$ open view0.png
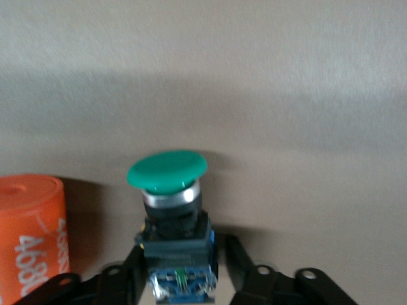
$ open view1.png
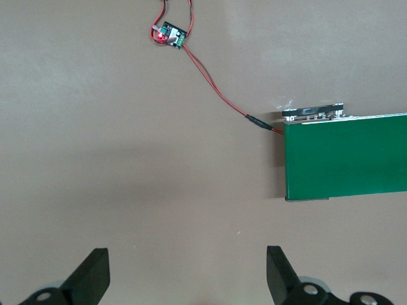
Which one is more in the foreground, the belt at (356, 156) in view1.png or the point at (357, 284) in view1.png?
the belt at (356, 156) in view1.png

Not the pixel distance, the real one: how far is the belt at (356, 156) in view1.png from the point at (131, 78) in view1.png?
46.5 cm

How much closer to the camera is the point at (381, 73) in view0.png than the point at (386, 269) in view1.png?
49.9 cm

